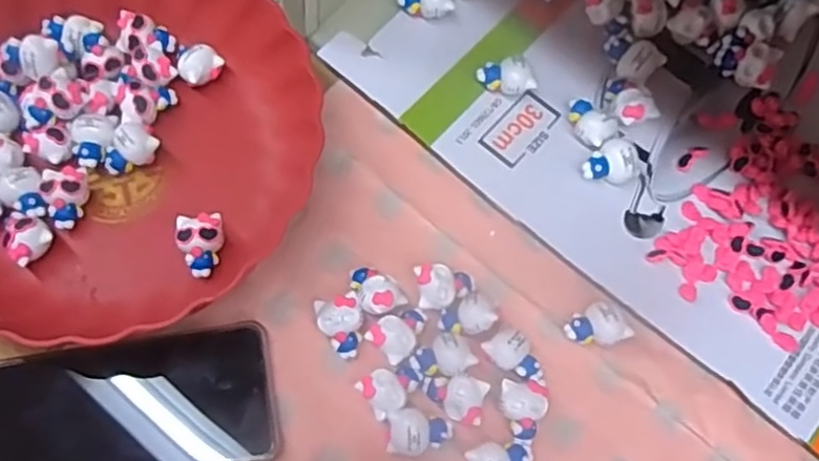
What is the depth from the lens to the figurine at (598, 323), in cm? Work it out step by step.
Opposite edges: (562, 328), (633, 329)
True size parallel to the image plane ≈ 4.1 cm
Size in the image = √((633 − 562)² + (329 − 328)²) = 71 px
Focal length ≈ 690 px
Depth = focal length × true size ÷ size in the image = 690 × 4.1 ÷ 71 = 39.8 cm
